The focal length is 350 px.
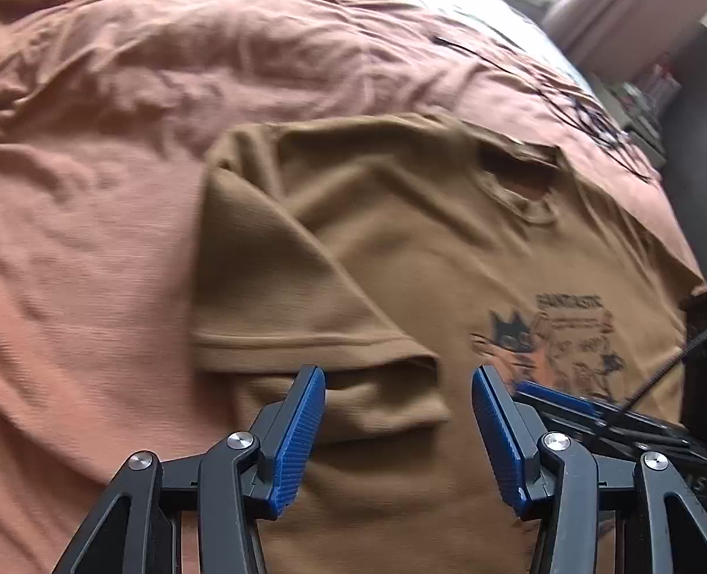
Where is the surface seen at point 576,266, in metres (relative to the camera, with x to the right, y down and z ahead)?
(0.231, -0.021, 0.318)

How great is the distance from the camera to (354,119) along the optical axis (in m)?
0.262

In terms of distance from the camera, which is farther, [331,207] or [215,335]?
[331,207]

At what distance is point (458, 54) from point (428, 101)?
0.197 metres

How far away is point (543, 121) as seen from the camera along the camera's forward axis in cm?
42.1

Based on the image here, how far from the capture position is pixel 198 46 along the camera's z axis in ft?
0.808

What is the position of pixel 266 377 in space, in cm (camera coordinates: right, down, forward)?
(-4.5, 4.6, 17.5)

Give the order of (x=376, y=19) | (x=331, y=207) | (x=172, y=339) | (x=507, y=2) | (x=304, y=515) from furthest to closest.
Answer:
(x=507, y=2), (x=376, y=19), (x=331, y=207), (x=172, y=339), (x=304, y=515)

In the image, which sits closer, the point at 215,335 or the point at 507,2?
the point at 215,335

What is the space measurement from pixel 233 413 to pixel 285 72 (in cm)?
28.1

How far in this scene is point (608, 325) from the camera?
29.8 centimetres

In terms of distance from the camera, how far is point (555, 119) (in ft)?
1.478

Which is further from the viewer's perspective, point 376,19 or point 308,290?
point 376,19

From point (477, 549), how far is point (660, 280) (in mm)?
486

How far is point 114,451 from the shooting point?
13.1 cm

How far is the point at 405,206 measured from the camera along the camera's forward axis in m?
0.259

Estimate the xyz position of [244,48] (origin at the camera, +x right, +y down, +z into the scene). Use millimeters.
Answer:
(-108, -218, 264)

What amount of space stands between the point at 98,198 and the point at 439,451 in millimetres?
271

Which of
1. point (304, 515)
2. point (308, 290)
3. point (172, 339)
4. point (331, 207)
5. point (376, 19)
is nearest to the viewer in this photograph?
point (304, 515)

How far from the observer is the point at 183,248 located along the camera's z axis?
200 mm

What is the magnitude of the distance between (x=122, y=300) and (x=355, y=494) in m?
0.164

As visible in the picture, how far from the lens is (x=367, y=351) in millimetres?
195

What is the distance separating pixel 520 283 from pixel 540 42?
3.046 ft
